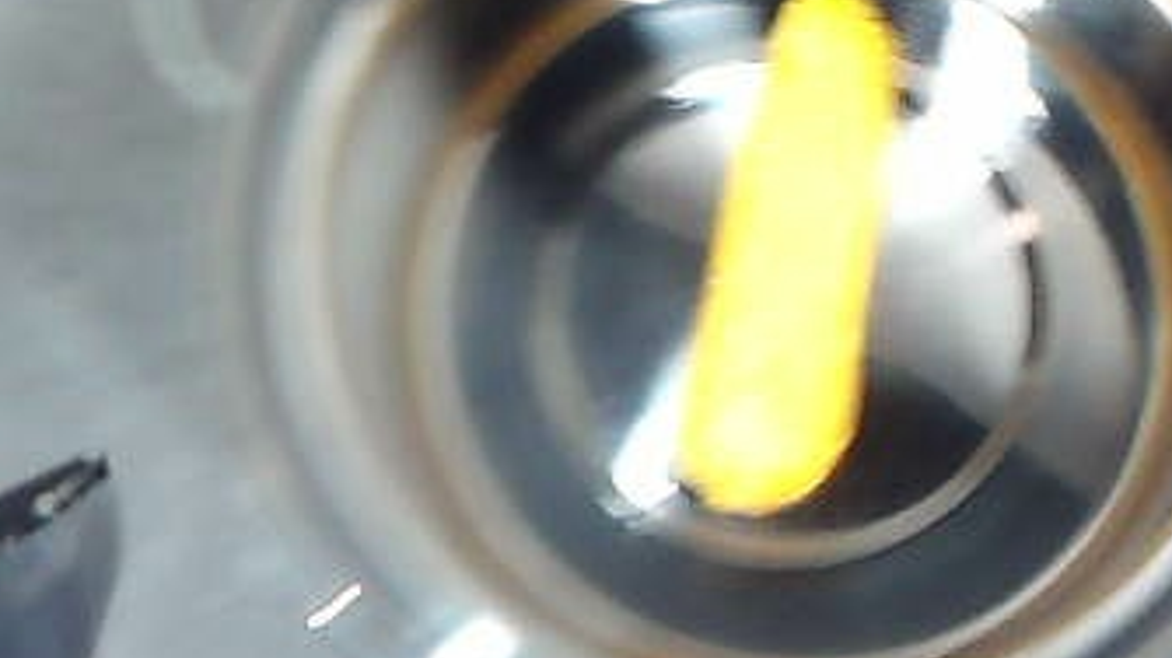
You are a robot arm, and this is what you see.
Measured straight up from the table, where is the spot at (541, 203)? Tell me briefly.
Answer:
Its height is 36 mm.
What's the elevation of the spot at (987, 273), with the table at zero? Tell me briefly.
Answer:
It's 29 mm up.
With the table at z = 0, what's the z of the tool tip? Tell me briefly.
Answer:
The tips are 312 mm up.
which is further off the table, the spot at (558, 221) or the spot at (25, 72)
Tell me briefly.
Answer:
It's the spot at (558, 221).
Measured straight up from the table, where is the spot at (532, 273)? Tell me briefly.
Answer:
It's 33 mm up.
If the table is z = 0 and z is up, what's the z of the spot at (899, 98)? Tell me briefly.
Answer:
It's 41 mm up.
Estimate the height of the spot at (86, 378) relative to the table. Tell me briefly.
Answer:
Its height is 0 mm.
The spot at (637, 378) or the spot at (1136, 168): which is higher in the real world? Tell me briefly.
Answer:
The spot at (1136, 168) is higher.
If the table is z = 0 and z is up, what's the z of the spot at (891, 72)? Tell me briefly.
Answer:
It's 50 mm up.
